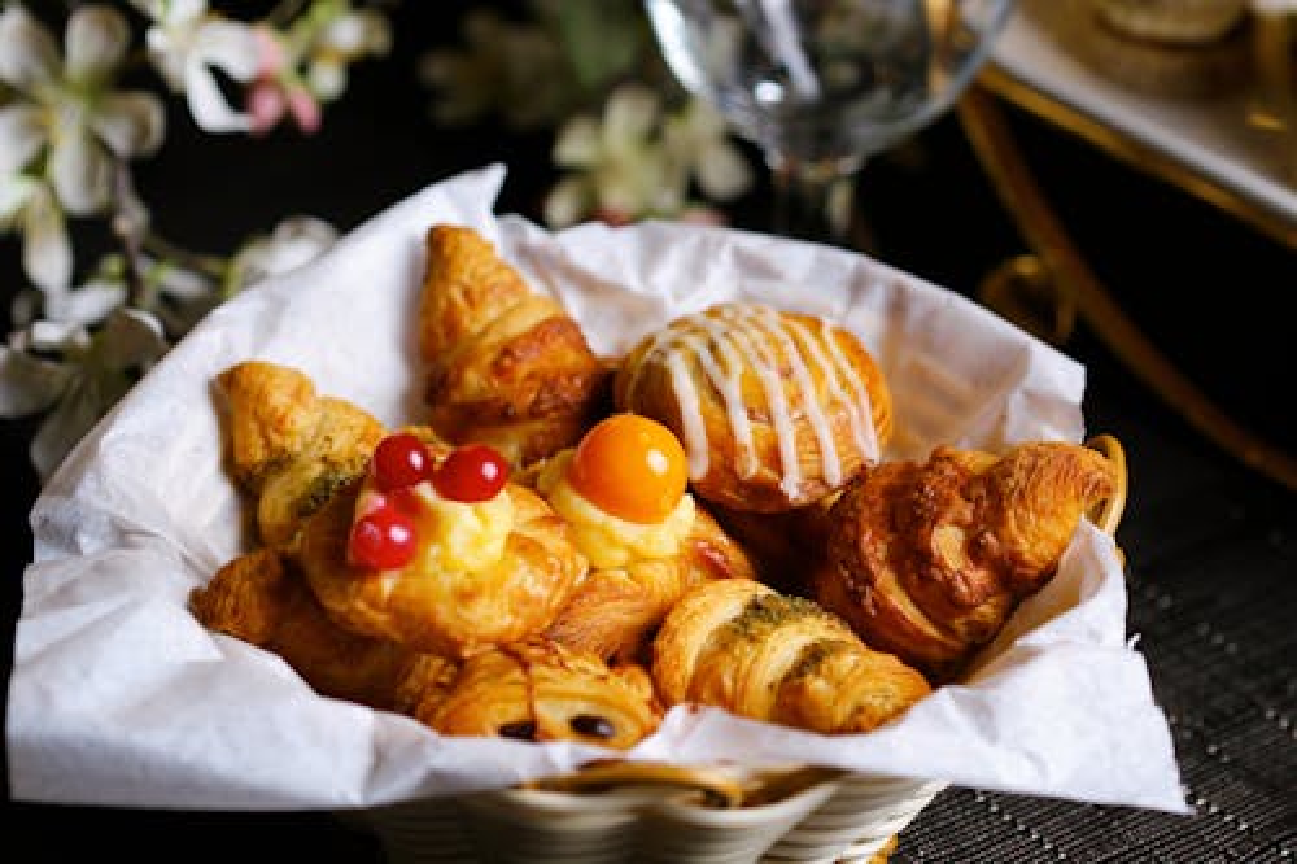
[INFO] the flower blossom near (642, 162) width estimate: 6.4cm.
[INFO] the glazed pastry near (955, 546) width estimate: 4.8cm.
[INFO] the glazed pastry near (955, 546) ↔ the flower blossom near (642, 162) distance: 31.0cm.
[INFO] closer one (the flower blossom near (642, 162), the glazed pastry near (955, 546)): The glazed pastry.
